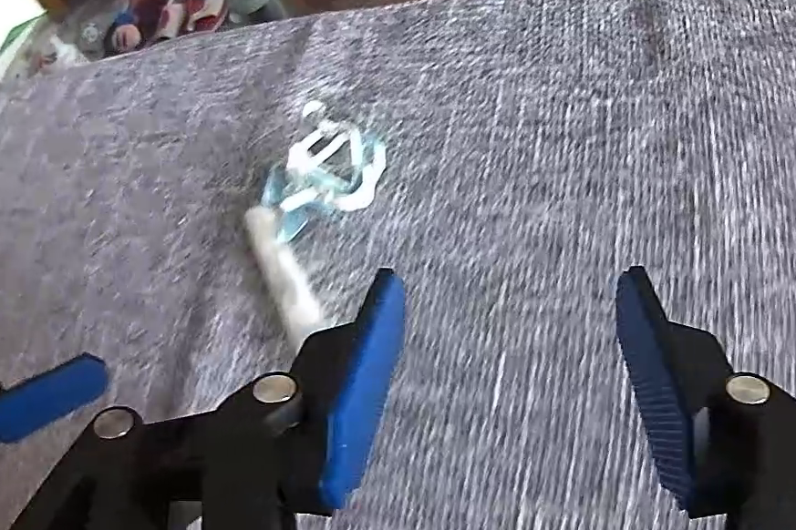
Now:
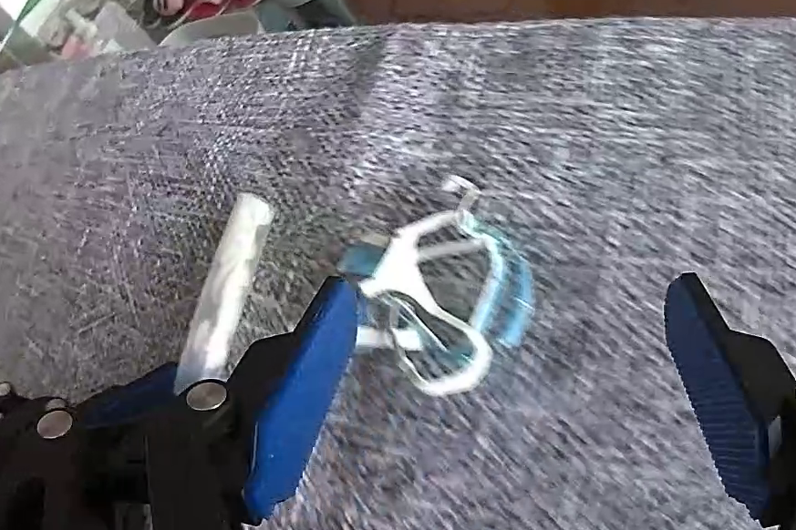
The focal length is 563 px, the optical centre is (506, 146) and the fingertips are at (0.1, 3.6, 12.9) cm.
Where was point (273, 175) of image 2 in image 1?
[239, 115]
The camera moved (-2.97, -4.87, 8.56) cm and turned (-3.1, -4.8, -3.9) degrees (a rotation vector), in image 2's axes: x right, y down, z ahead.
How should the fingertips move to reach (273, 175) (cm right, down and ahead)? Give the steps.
Same point in image 1: (239, 115)
Lens distortion: too large to triangulate
Estimated depth: about 18.9 cm
Right of the camera: about -8.3 cm
Down from the camera: about 1.0 cm
Offset = (right, down, depth) - fingertips = (-8.3, 1.0, 18.9) - (0.1, 3.6, 12.9) = (-8.4, -2.6, 6.0) cm
Between the fingers? no
